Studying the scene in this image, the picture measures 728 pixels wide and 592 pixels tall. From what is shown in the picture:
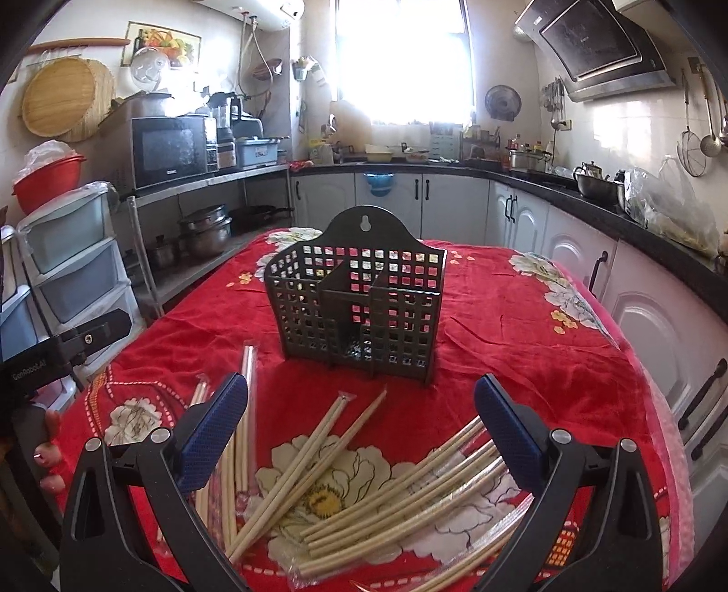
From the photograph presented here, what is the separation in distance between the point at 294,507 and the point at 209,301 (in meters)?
0.384

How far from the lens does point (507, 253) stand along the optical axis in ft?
1.832

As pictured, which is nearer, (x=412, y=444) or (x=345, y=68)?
(x=412, y=444)

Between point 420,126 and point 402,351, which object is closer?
point 402,351

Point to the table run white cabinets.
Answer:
[645,310]

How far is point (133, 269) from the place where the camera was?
84.5cm

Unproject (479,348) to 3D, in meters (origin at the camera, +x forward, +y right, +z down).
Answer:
(0.302, 0.137, 0.056)

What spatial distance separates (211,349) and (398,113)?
221.0 cm

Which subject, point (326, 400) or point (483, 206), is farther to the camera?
point (483, 206)

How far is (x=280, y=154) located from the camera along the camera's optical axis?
1642 mm

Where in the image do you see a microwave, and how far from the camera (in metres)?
(170, 148), 0.733 metres

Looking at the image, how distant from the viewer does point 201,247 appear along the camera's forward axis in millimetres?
1058

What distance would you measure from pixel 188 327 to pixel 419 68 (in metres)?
2.388

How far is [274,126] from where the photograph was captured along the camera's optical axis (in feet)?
5.591

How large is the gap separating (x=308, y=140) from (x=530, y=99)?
1.847 m

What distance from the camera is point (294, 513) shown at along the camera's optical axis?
15.7 cm

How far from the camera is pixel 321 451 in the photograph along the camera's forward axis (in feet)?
0.685

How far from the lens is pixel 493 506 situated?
5.91 inches

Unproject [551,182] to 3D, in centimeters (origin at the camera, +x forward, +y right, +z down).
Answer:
(92.8, 82.6, -50.9)
